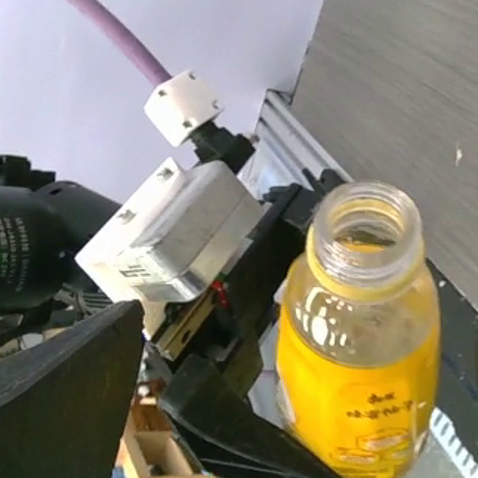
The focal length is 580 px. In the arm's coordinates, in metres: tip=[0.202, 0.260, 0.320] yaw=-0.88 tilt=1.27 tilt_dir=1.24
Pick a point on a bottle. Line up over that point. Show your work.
Bottle: at (358, 338)
Going straight down, the gripper lands at: (364, 313)
Error right in the image ≈ -0.006 m
Error up in the image ≈ -0.008 m
Image right, in the arm's axes = (cos(yaw), sin(yaw)) = (cos(-0.88), sin(-0.88)) = (0.637, -0.771)
Image up, in the arm's axes = (-sin(yaw), cos(yaw)) = (0.771, 0.637)
Move = error right × image right + error up × image up = -0.006 × (0.637, -0.771) + (-0.008) × (0.771, 0.637) = (-0.010, 0.000) m
New position = tip + move = (0.202, 0.260) + (-0.010, 0.000) = (0.192, 0.260) m
Length of the move = √((-0.010)² + 0.000²) = 0.010 m
Lined up before moving (within 0.02 m)? 0.010 < 0.02, so yes
